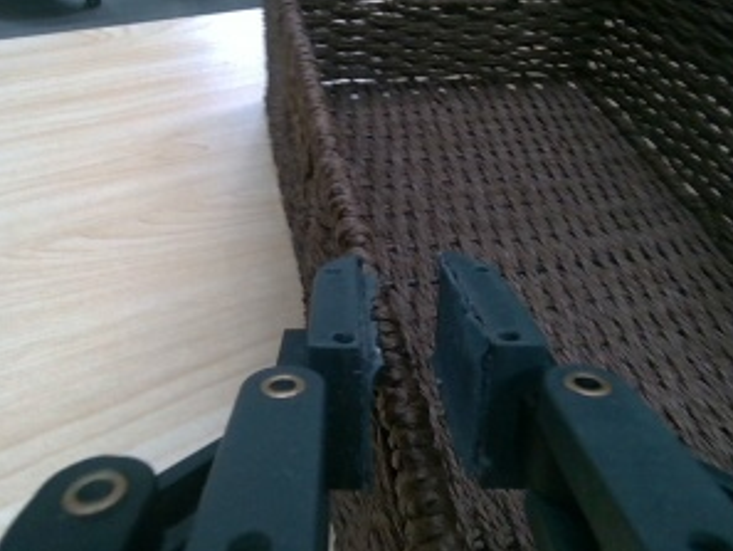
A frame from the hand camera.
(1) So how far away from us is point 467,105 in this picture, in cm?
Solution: 36.9 centimetres
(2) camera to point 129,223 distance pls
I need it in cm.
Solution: 28.1 centimetres
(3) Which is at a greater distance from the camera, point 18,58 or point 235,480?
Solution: Point 18,58
